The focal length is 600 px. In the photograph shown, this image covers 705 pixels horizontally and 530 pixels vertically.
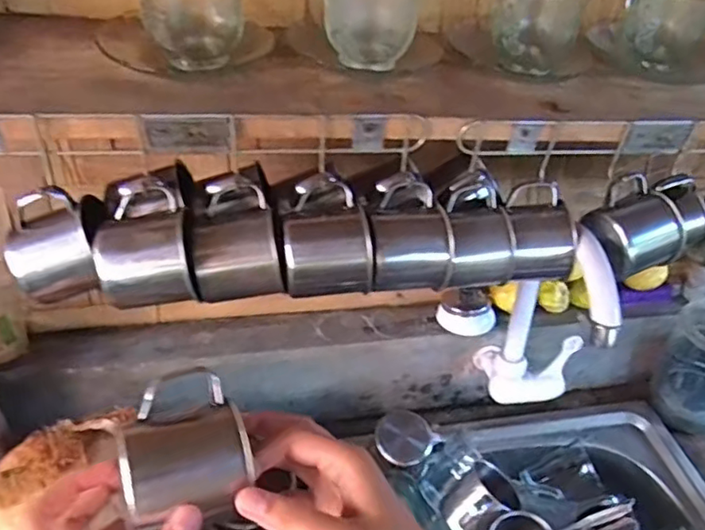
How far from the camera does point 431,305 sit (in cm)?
75.6

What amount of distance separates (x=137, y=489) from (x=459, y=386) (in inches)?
21.46

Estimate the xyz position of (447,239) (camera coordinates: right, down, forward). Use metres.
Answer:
(0.073, -0.019, 0.463)

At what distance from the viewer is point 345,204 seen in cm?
47.3

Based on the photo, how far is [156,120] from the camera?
43.7 centimetres

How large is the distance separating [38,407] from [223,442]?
0.457 m

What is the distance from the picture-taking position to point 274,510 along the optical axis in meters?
0.298

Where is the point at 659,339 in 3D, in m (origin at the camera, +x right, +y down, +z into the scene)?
(0.407, 0.099, 0.780)

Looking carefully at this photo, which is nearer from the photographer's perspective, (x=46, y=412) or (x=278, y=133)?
(x=278, y=133)

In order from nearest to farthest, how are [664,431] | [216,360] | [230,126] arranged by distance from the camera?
1. [230,126]
2. [216,360]
3. [664,431]

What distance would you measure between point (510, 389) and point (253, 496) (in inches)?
18.13

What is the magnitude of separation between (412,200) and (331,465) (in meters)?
0.261

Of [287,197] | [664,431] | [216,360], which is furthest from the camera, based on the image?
[664,431]

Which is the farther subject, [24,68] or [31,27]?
[31,27]

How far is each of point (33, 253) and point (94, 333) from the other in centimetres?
28.8

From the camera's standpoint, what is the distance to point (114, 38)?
1.711 ft

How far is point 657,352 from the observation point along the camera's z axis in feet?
2.586

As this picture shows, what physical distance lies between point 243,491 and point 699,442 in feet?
2.269

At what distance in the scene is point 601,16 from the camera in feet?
2.168

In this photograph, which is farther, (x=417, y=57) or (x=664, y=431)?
(x=664, y=431)

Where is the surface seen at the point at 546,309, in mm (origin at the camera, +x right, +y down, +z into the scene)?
(249, 57, 763)

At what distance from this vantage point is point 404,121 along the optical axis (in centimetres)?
46.3

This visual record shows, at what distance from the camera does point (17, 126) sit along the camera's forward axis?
16.72 inches
